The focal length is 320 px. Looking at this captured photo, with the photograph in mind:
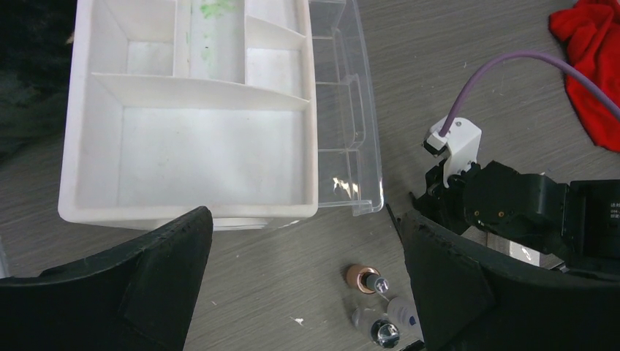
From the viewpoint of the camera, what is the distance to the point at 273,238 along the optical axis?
1.530ft

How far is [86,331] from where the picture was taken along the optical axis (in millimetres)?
65

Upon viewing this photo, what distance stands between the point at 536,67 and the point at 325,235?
552 mm

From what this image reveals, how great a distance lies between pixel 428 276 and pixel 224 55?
257 millimetres

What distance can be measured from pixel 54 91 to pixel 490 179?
465mm

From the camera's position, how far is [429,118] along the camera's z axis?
1.829 feet

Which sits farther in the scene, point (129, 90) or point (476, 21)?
point (476, 21)

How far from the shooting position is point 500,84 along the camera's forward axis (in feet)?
1.981

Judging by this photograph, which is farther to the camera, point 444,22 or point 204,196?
point 444,22

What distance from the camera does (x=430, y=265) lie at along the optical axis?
11.1cm

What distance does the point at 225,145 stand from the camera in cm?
27.3

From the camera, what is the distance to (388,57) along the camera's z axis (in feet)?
1.853

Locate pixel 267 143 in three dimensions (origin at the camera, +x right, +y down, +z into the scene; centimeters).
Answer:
(-3.7, -3.0, 28.0)

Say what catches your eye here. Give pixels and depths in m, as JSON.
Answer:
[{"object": "white drawer box", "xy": [74, 145], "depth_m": 0.194}]

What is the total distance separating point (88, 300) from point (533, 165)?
2.279ft

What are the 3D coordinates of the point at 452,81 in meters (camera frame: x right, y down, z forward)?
(0.265, -0.178, 0.582)

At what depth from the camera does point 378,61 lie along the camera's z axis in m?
0.559

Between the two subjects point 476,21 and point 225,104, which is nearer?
point 225,104
